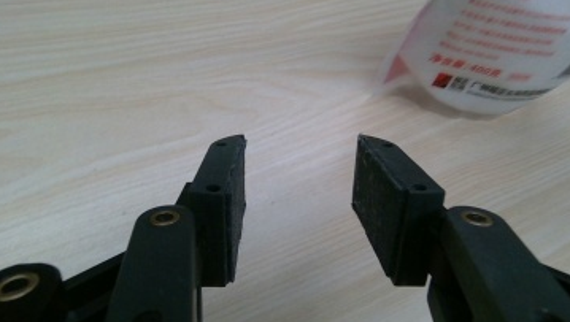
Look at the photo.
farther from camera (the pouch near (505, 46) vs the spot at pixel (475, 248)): pouch near (505, 46)
